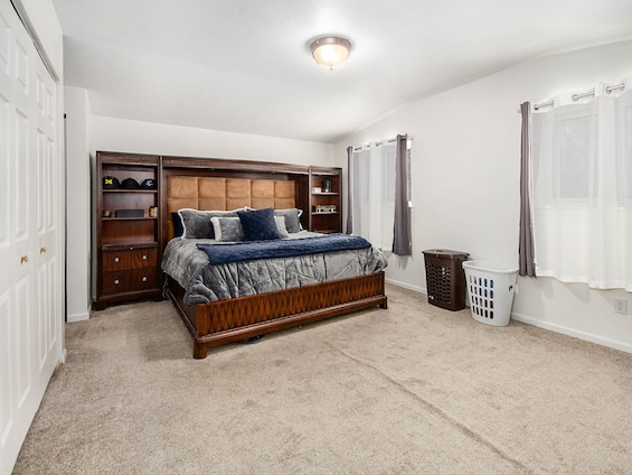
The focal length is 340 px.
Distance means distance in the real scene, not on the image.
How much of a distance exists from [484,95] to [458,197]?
42.7 inches

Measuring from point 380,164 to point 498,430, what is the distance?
3805 millimetres

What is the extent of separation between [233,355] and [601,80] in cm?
360

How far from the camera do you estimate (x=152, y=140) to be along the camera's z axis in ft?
14.8

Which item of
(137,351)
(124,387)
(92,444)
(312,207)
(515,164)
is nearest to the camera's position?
(92,444)

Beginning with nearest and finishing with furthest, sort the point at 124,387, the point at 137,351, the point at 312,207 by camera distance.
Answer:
the point at 124,387 < the point at 137,351 < the point at 312,207

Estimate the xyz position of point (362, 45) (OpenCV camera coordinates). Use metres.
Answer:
(0.41, -1.65, 2.91)

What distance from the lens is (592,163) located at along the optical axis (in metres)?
2.61

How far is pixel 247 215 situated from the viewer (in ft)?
13.3

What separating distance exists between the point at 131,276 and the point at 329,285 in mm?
2378

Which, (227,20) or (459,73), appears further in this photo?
(459,73)

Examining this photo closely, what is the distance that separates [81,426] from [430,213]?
3768 millimetres

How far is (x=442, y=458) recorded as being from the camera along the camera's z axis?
148 cm

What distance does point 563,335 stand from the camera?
2.87m

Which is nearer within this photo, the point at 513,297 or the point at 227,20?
the point at 227,20

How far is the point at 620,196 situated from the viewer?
2.47m

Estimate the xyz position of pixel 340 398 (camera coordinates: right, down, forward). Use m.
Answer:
(0.15, 0.94, 1.99)

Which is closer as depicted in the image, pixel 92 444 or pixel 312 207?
pixel 92 444

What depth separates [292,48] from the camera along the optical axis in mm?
2979

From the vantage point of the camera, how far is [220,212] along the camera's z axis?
4521 millimetres

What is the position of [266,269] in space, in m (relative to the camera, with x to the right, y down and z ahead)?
(-0.42, 0.27, 2.95)

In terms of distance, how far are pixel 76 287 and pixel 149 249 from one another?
86cm

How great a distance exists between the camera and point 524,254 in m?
3.07
